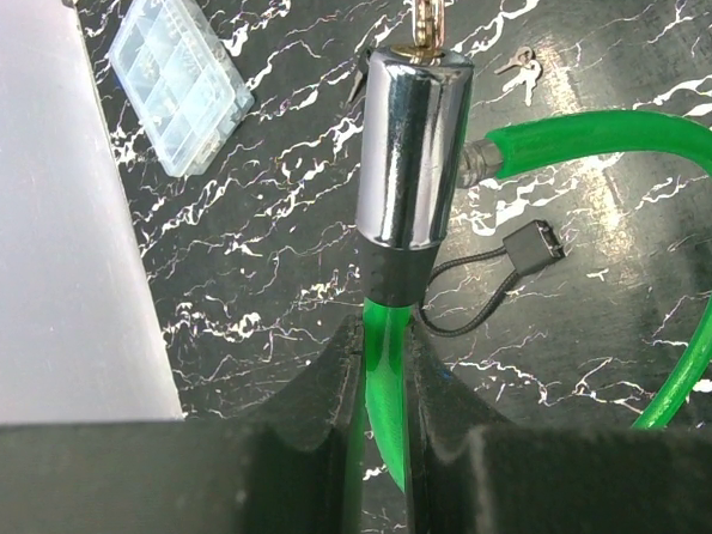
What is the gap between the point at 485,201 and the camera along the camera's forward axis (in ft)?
1.37

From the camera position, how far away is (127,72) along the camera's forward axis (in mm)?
644

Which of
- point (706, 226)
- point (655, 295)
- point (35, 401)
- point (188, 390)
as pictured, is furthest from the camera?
point (188, 390)

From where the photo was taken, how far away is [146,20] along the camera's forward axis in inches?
23.95

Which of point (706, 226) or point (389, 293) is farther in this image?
point (706, 226)

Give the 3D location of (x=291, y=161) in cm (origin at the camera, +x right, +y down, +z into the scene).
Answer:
(-6.6, -11.1, 54.6)

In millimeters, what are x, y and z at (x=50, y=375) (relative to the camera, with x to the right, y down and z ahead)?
(-361, 128, 636)

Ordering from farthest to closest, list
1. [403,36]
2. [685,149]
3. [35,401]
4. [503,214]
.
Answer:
[35,401]
[403,36]
[503,214]
[685,149]

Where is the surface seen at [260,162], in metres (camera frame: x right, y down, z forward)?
(-0.103, -0.115, 0.575)

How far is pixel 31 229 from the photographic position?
0.67m

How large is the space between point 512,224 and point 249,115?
0.33m

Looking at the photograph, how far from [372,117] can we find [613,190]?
313 mm

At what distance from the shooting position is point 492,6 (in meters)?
0.40

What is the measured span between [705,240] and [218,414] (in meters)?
0.56

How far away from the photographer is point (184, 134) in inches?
23.43

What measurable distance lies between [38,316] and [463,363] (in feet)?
1.70

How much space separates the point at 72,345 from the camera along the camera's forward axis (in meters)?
0.66

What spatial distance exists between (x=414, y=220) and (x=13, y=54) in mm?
823

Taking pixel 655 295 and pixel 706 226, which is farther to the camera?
pixel 655 295

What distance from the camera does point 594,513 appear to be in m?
0.03

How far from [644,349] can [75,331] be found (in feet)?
2.10

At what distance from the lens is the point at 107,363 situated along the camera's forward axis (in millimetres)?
688

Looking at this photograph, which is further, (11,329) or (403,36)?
(11,329)
